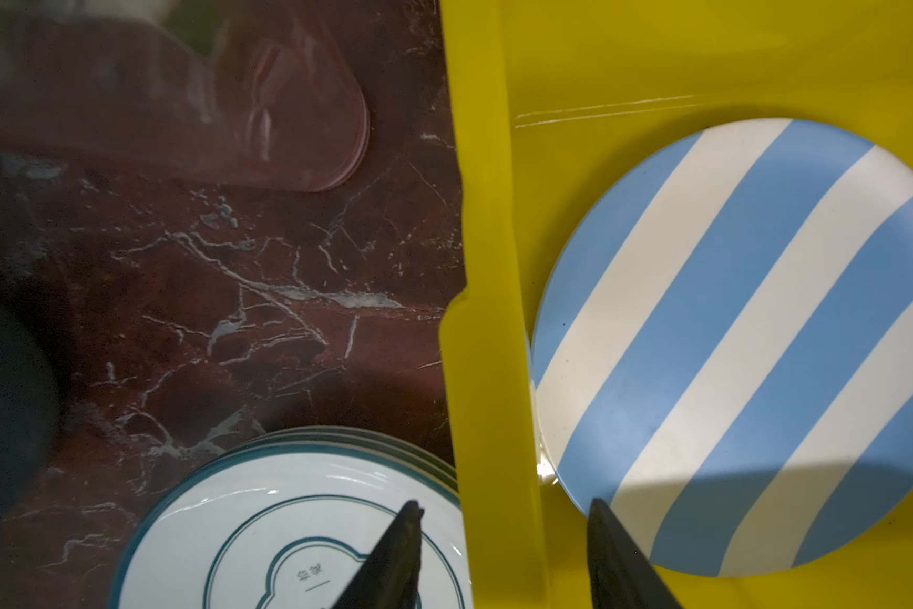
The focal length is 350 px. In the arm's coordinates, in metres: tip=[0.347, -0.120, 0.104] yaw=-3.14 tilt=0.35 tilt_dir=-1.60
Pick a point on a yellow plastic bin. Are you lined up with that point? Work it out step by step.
Yellow plastic bin: at (575, 112)
Where the gripper would land: (501, 519)
Gap right in the image ≈ 0.036 m
Gap up in the image ≈ 0.130 m
Image right, in the arm's axes = (cos(yaw), sin(yaw)) = (cos(-3.14), sin(-3.14)) = (-1.000, -0.002)
Image up, in the arm's axes = (-sin(yaw), cos(yaw)) = (0.002, -1.000)
Move = gap right × image right + gap up × image up = 0.036 × (-1.000, -0.002) + 0.130 × (0.002, -1.000) = (-0.036, -0.130) m
New position = tip + move = (0.347, -0.120) + (-0.036, -0.130) = (0.311, -0.250) m
Distance to move = √((-0.036)² + (-0.130)²) = 0.135 m
Lined up (within 0.02 m)? 0.135 ≥ 0.02, so no
